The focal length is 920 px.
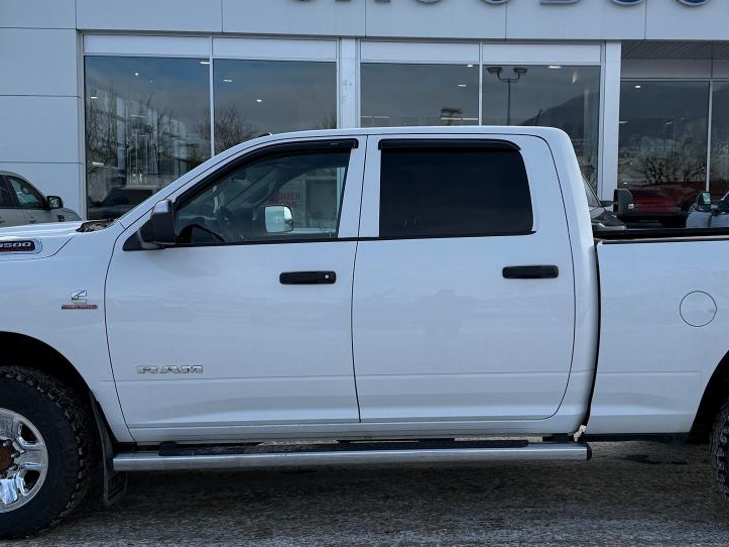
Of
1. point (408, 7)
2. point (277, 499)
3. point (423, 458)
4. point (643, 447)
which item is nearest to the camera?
point (423, 458)

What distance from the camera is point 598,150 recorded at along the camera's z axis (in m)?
15.2

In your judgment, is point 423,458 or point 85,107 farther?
point 85,107

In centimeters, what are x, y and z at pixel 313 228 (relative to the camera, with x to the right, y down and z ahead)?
(-25, -22, 453)

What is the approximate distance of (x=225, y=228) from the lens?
4.58 m

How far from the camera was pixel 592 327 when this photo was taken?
4.34 meters

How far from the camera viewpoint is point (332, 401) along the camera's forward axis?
4485 mm

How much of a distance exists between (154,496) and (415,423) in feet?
5.77

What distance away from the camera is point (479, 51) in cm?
1507

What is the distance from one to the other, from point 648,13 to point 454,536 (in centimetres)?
1213

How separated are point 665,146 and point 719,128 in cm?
112

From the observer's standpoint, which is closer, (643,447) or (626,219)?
(643,447)

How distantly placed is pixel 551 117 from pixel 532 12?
1756mm

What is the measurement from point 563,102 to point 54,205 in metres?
8.13

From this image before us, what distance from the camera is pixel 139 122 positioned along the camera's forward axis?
15.5 metres

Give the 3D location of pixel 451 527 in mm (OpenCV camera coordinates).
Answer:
(447, 1293, 4672)

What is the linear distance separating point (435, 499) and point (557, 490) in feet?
2.38

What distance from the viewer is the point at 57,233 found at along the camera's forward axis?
190 inches

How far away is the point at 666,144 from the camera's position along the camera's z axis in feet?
57.6

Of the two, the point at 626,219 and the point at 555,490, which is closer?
the point at 555,490

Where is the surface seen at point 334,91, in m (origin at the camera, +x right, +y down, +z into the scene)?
(-0.48, -3.02, 15.26)

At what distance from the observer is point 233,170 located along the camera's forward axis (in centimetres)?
463

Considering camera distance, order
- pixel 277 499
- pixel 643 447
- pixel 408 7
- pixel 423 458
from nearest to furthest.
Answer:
1. pixel 423 458
2. pixel 277 499
3. pixel 643 447
4. pixel 408 7
